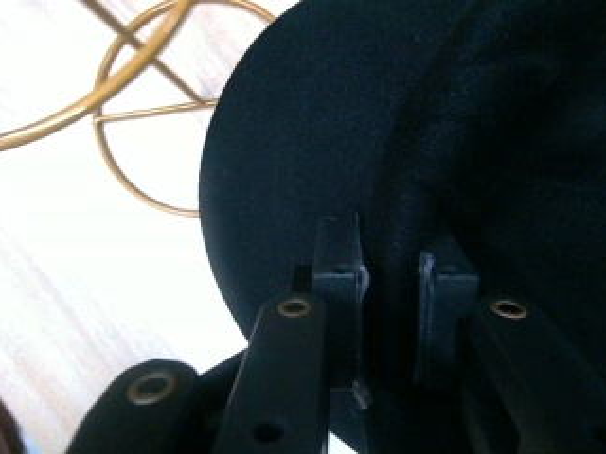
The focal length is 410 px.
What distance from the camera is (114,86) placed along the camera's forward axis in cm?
30.7

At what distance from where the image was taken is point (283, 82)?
146 mm

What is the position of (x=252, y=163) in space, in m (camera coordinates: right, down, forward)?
(-0.018, -0.024, 0.155)

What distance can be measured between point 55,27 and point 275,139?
10.46 inches

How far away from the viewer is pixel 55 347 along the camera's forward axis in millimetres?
307

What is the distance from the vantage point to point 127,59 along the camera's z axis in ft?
1.007

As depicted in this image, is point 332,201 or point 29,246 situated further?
point 29,246

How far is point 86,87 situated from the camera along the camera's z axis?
311 millimetres

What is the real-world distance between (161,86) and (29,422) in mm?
258

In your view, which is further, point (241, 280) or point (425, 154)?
point (241, 280)

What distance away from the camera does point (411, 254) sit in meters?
0.084

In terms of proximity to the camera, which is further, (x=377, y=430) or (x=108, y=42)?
(x=108, y=42)

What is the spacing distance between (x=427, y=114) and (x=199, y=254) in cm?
23.3

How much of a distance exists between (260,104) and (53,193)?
0.229 metres

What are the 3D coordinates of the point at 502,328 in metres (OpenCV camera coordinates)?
(0.033, 0.016, 0.064)

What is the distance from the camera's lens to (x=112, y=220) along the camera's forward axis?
0.304 metres

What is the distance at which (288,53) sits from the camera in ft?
0.473
